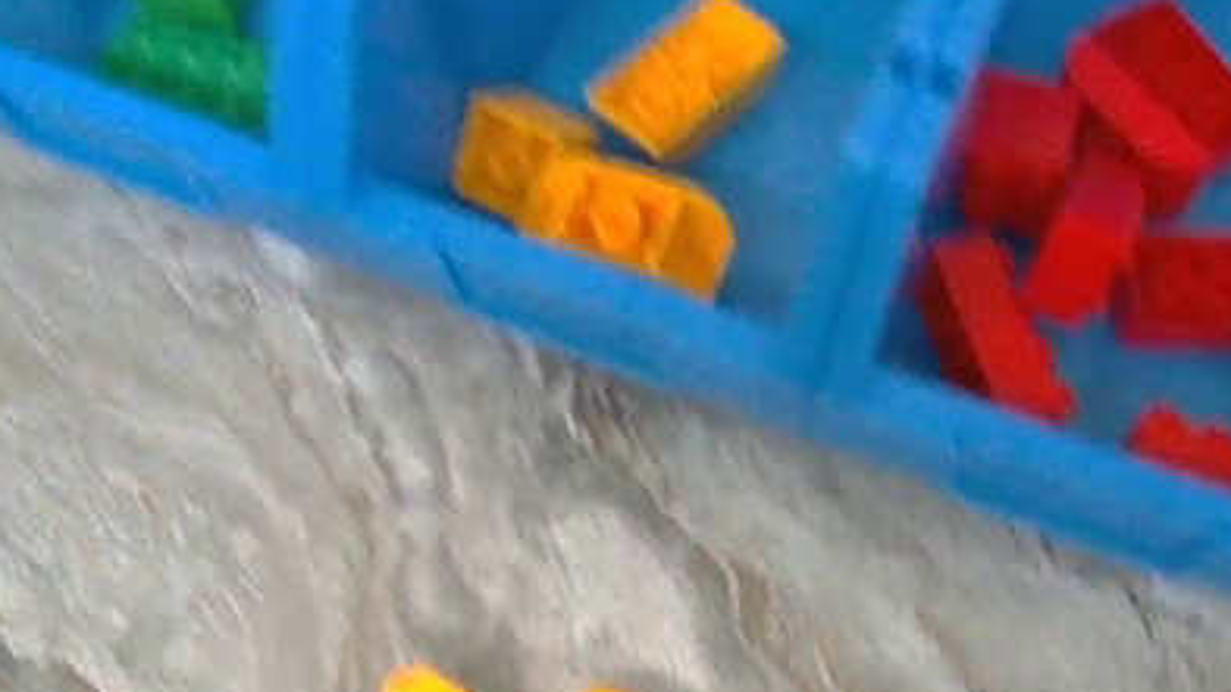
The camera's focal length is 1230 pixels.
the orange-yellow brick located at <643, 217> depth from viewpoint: 0.36 m
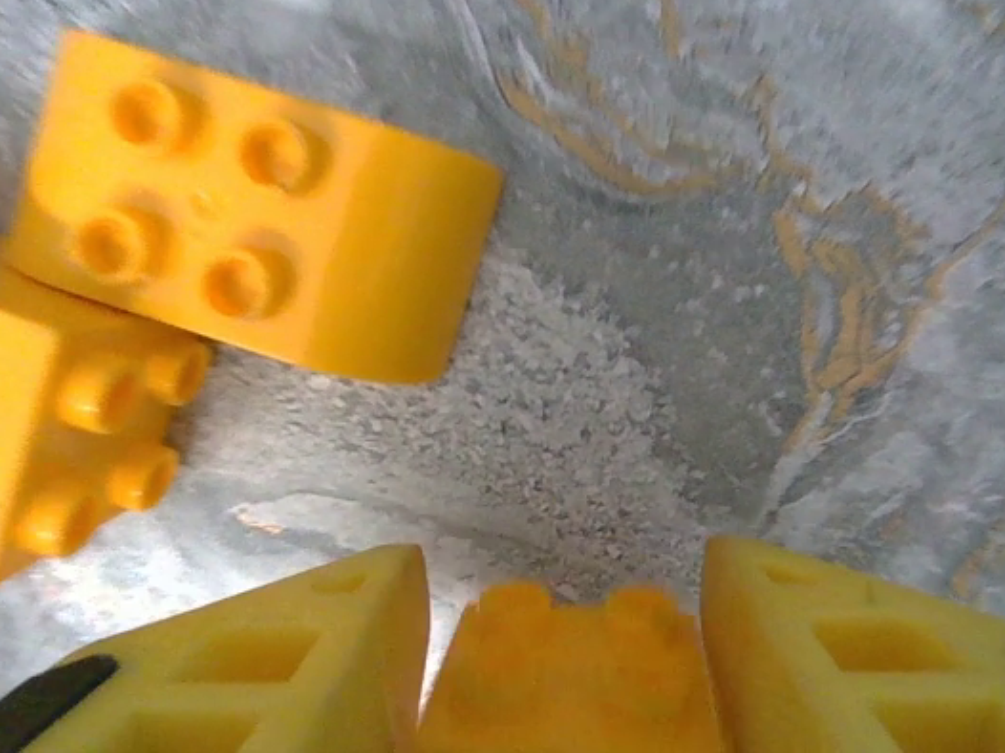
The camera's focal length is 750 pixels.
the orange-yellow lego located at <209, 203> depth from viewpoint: 0.09 m
